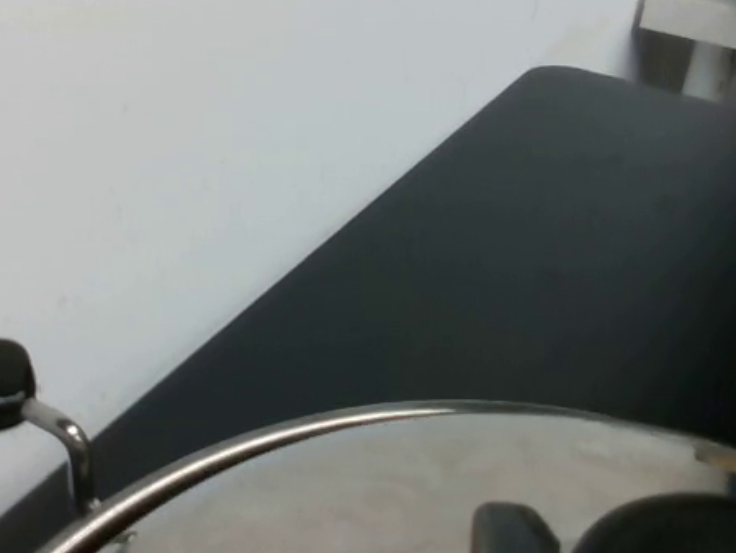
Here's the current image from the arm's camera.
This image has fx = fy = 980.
[request] Report the depth value at the spot at pixel (97, 323). I need it in millimetres.
[reply] Along the camera's viewing axis, the spot at pixel (97, 323) is 369 mm out.
[request] From where this photo was taken, how far away is the spot at pixel (2, 334)? I need it in millimetres.
[reply] The depth of the spot at pixel (2, 334) is 326 mm.
[request] Of the spot at pixel (393, 352) and the spot at pixel (668, 56), which one is farther from the camera?
[reply] Comparing how far the spot at pixel (668, 56) and the spot at pixel (393, 352) are from the camera, the farther is the spot at pixel (668, 56).
[request] distance from the spot at pixel (264, 346) to the spot at pixel (2, 334)? I need it in millimetres.
[reply] Going straight from the spot at pixel (264, 346) to the spot at pixel (2, 334) covers 135 mm.
[request] Does the spot at pixel (69, 326) or the spot at pixel (319, 262) sit farther from the camera?
[reply] Looking at the spot at pixel (69, 326) and the spot at pixel (319, 262), the one further back is the spot at pixel (319, 262).
